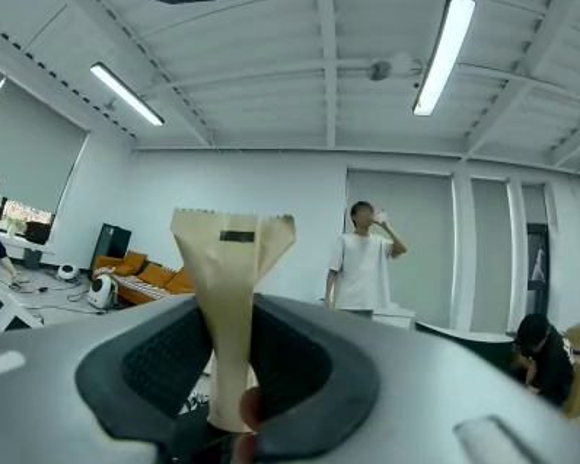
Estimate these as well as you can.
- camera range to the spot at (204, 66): 167.5 centimeters.
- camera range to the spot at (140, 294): 225.9 centimeters.
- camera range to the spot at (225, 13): 112.3 centimeters.
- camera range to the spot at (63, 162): 214.9 centimeters.
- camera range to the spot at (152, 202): 315.0 centimeters.
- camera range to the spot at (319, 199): 286.1 centimeters.
